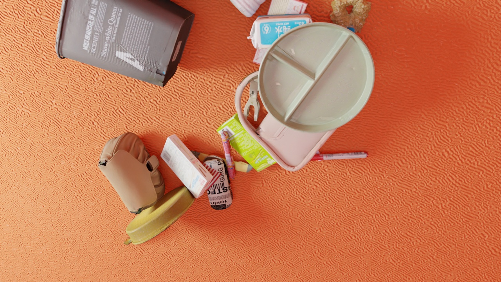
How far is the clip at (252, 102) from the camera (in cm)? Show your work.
Opposite edges: (255, 79), (247, 116)
Physical size parallel to the image plane ≈ 9.3 cm
Apparent size = √((255 - 247)² + (116 - 79)²) = 38 px
Focal length ≈ 360 px
Distance from the camera = focal length · physical size / apparent size = 360 · 9.3 / 38 = 88.1 cm
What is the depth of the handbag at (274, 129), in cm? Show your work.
Opposite edges: (236, 89), (317, 151)
Physical size parallel to the image plane ≈ 23.3 cm
Apparent size = √((317 - 236)² + (151 - 89)²) = 102 px
Distance from the camera = focal length · physical size / apparent size = 360 · 23.3 / 102 = 82.2 cm
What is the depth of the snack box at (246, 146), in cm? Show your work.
Opposite edges: (226, 121), (265, 168)
Physical size parallel to the image plane ≈ 15.4 cm
Apparent size = √((265 - 226)² + (168 - 121)²) = 61 px
Distance from the camera = focal length · physical size / apparent size = 360 · 15.4 / 61 = 90.9 cm
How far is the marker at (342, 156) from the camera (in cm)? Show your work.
Opposite edges: (312, 157), (367, 154)
Physical size parallel to the image plane ≈ 13.6 cm
Apparent size = √((367 - 312)² + (157 - 154)²) = 55 px
Distance from the camera = focal length · physical size / apparent size = 360 · 13.6 / 55 = 89.0 cm
